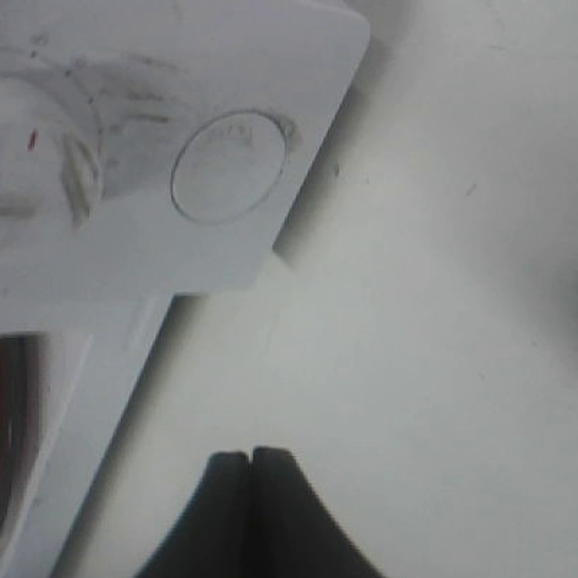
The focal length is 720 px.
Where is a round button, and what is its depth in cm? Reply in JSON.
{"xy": [227, 168], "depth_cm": 19.1}
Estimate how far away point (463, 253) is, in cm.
19.0
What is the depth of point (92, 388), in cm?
28.3
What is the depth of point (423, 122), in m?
0.198
